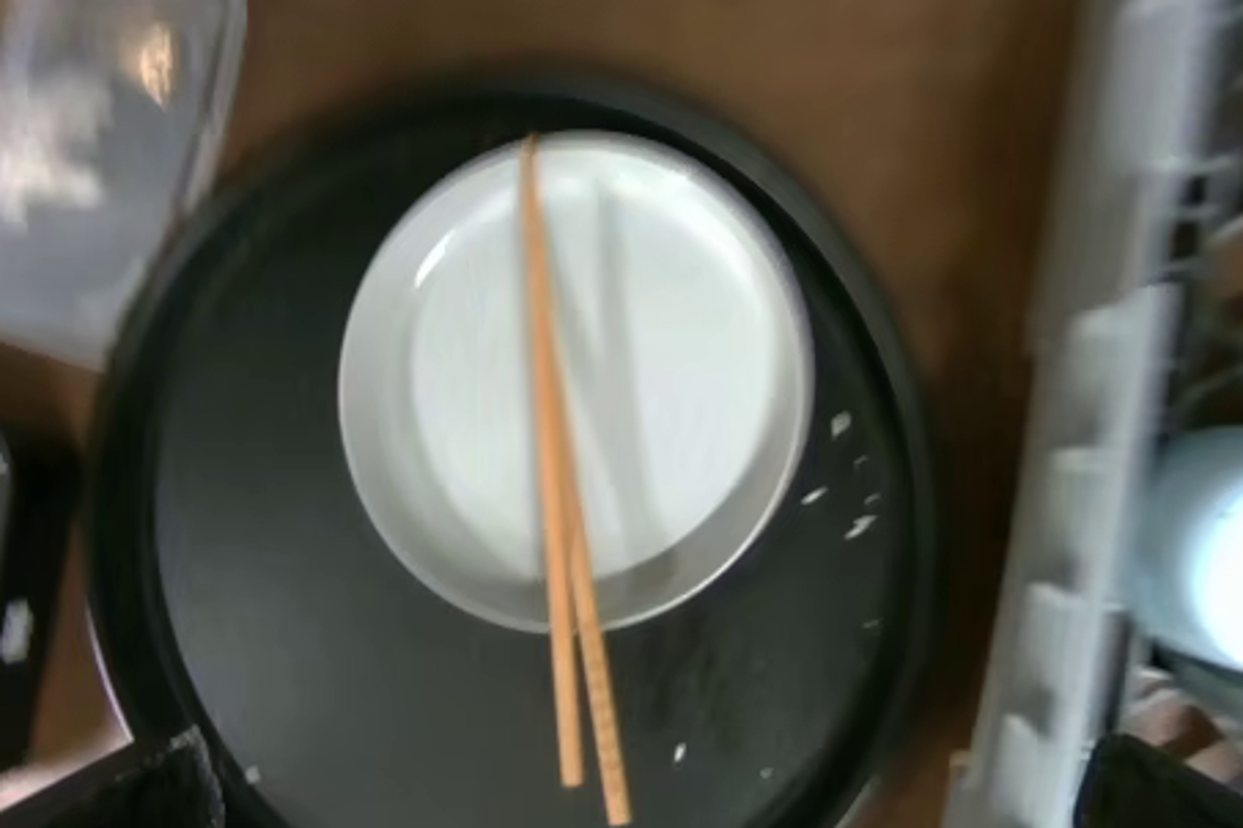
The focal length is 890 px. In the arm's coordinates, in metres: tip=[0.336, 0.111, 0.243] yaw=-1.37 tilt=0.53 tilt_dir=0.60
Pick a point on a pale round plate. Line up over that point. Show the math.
Pale round plate: at (681, 319)
Where the gripper would land: (784, 578)
Gap right in the image ~ -0.038 m
Gap up in the image ~ 0.099 m
Image right, in the arm's axes = (cos(yaw), sin(yaw)) = (cos(-1.37), sin(-1.37)) = (0.199, -0.980)
Image up, in the arm's axes = (-sin(yaw), cos(yaw)) = (0.980, 0.199)
Move = gap right * image right + gap up * image up = -0.038 * (0.199, -0.980) + 0.099 * (0.980, 0.199) = (0.089, 0.057) m
New position = tip + move = (0.336, 0.111) + (0.089, 0.057) = (0.425, 0.168) m
Distance to move = sqrt(0.089**2 + 0.057**2) = 0.106 m
Lined up before moving (within 0.02 m)? 0.106 >= 0.02, so no
